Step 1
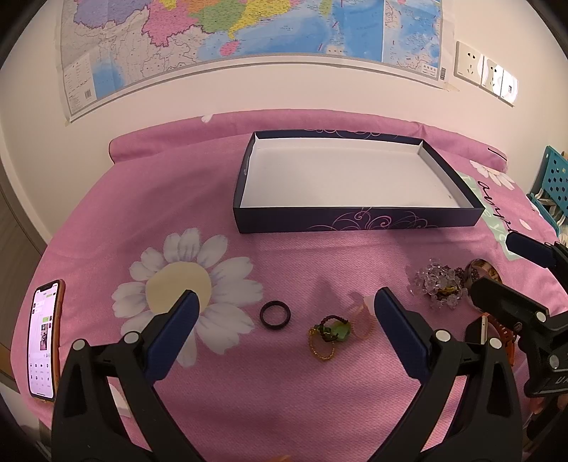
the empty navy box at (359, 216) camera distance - 19.4 centimetres
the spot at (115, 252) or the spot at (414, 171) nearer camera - The spot at (115, 252)
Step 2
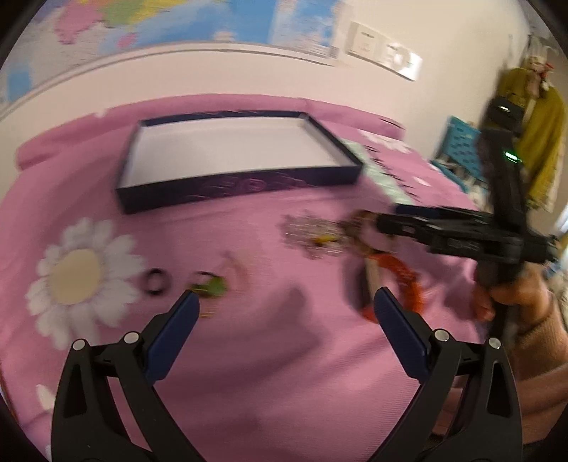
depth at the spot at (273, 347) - 13.0 centimetres
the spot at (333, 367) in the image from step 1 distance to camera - 12.1 centimetres
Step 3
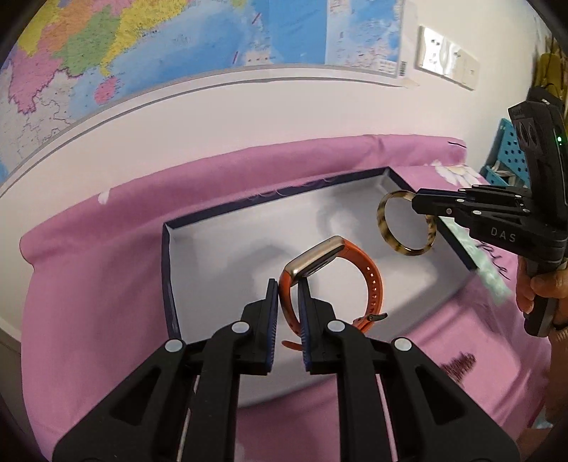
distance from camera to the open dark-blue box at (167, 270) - 18.0 centimetres
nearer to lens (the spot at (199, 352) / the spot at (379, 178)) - The spot at (199, 352)
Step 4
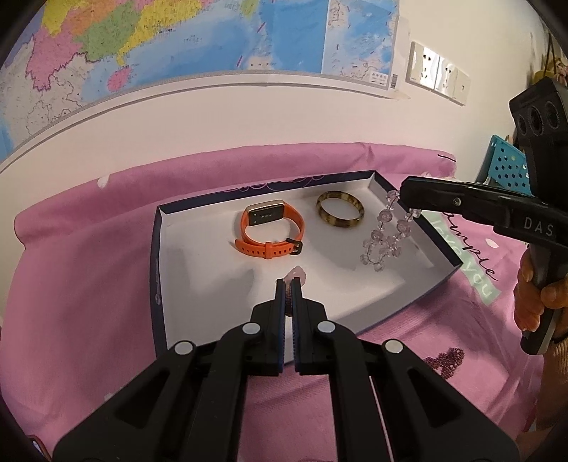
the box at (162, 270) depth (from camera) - 18.0 centimetres
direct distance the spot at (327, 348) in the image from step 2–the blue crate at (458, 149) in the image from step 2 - 92.2 centimetres
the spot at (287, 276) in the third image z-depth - 11.4 centimetres
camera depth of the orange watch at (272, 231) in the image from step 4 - 23.6 centimetres
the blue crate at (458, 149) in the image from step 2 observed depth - 63.1 centimetres
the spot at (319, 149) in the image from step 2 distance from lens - 33.7 centimetres
